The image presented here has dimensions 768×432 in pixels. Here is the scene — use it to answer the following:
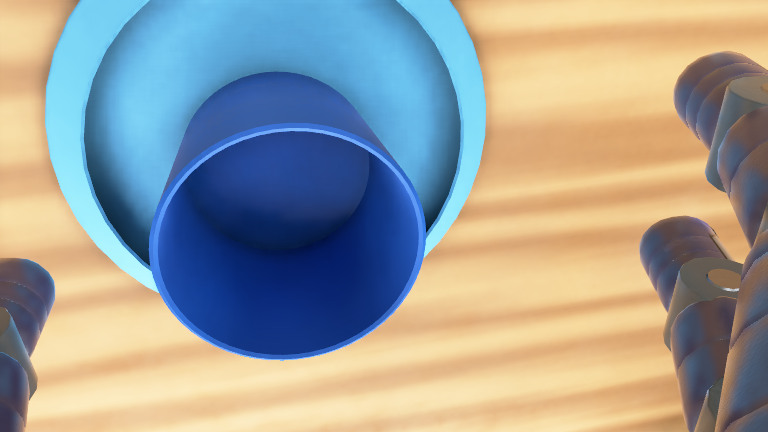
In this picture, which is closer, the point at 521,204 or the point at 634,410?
the point at 521,204

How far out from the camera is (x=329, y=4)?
0.237 meters

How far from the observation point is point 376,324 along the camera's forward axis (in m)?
0.217

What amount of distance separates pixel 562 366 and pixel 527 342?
0.034 m

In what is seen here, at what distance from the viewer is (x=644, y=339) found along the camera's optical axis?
0.368 metres

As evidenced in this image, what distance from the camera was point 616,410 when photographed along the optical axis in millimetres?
393

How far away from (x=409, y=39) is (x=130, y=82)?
0.111m

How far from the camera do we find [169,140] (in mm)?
249

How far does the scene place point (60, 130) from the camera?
22.9 centimetres

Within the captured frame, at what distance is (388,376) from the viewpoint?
0.338 m

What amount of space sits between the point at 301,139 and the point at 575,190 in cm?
14.2

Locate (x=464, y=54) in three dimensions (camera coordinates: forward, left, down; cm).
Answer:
(24.9, -3.3, -6.6)

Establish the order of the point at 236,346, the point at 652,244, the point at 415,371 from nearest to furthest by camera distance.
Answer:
1. the point at 652,244
2. the point at 236,346
3. the point at 415,371

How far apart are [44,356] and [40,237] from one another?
6.4cm

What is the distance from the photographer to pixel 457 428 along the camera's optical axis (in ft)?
1.211

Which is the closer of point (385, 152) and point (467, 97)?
point (385, 152)

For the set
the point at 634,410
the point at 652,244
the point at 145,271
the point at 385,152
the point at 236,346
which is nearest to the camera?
the point at 652,244

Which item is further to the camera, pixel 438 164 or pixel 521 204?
pixel 521 204

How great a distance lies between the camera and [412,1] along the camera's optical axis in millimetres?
230

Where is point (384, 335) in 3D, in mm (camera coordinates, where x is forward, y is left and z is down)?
(324, 0, 63)

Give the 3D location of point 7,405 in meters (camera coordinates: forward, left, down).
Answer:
(0.119, 0.073, 0.037)

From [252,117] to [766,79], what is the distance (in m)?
0.132

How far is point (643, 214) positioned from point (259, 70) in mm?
210
